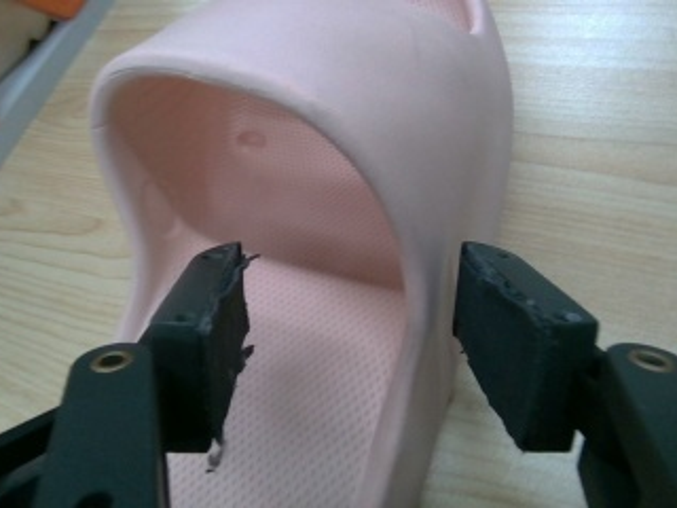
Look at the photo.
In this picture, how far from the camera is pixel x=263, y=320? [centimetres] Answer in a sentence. The distance from the camera to pixel x=263, y=320 is 14.3 cm.
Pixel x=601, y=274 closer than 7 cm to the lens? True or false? False
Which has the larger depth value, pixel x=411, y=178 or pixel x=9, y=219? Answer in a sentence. Measured from the camera, the farther of pixel x=411, y=178 and pixel x=9, y=219 is pixel x=9, y=219.
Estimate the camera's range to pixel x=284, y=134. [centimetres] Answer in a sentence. The distance between the lens and pixel x=284, y=134 is 15.7 cm.
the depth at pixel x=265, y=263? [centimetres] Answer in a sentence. In this image, the depth of pixel x=265, y=263 is roughly 15.7 cm.
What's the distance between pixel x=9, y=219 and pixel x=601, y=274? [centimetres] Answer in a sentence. The distance of pixel x=9, y=219 from pixel x=601, y=274 is about 23.3 cm.
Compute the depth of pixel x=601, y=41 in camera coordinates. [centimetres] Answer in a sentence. The distance from the camera to pixel x=601, y=41 is 17.7 cm.
